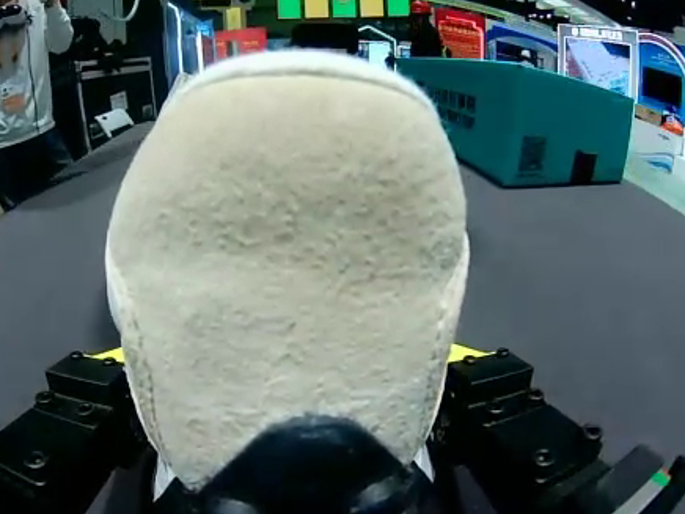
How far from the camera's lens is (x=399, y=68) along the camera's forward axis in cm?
56.6

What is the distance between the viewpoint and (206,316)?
5.2 centimetres

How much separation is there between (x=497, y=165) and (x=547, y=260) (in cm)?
17.2

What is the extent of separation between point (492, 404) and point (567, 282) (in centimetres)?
17.6

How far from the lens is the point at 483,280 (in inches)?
7.99

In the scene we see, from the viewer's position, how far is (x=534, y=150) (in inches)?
12.86

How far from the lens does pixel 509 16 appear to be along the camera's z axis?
5.044m

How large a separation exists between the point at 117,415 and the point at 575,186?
50.1 centimetres

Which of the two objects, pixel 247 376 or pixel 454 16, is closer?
pixel 247 376

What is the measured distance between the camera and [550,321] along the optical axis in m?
0.167

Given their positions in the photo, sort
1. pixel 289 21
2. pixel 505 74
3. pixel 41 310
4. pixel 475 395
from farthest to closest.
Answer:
pixel 289 21, pixel 505 74, pixel 41 310, pixel 475 395

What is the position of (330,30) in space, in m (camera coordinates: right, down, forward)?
(-0.063, -3.382, 4.196)

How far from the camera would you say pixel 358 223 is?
0.179 ft

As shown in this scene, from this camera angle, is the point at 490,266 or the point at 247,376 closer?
the point at 247,376

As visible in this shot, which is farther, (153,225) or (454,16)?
(454,16)

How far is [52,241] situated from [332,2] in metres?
6.601

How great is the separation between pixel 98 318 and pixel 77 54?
6.862 feet

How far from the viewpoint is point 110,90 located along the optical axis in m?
1.544

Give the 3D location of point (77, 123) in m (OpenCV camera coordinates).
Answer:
(-1.463, -0.722, 1.314)

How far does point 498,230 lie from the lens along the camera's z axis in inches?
10.29

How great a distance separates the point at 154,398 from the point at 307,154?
5.5 centimetres

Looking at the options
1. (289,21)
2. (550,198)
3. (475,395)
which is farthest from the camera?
(289,21)

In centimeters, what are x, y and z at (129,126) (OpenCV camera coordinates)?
(-138.3, -84.1, 173.8)
